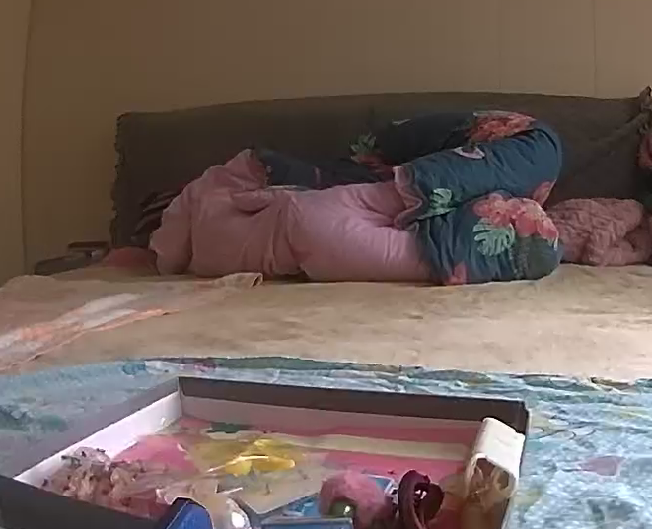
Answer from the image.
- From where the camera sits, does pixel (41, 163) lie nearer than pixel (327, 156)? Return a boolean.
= False
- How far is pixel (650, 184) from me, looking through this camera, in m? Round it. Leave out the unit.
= 1.8
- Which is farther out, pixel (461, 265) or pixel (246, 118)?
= pixel (246, 118)
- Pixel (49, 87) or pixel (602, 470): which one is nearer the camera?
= pixel (602, 470)
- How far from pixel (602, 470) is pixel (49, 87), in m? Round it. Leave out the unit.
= 3.1
